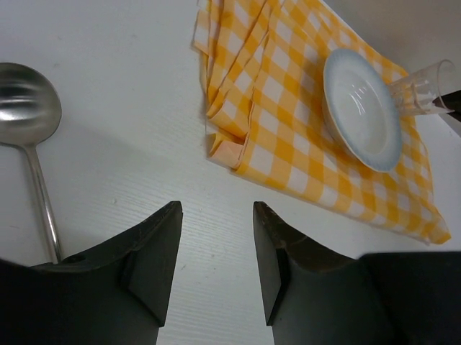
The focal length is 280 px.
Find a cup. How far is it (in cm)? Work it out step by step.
Location: (416, 93)
Edge pixels: (418, 70), (437, 113)
Apparent size = √((437 − 418)² + (113 − 70)²) = 47 px
Real size ≈ 7.3 cm
Depth = focal length × real size ÷ apparent size = 280 × 7.3 ÷ 47 = 43.5 cm
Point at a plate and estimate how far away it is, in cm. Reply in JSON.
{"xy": [361, 113], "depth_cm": 42.7}
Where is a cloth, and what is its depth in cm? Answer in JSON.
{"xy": [264, 49], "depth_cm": 33.4}
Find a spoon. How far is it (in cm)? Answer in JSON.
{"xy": [29, 100], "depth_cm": 17.7}
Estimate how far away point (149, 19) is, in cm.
26.9
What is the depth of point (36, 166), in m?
0.185
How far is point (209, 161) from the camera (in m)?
0.267
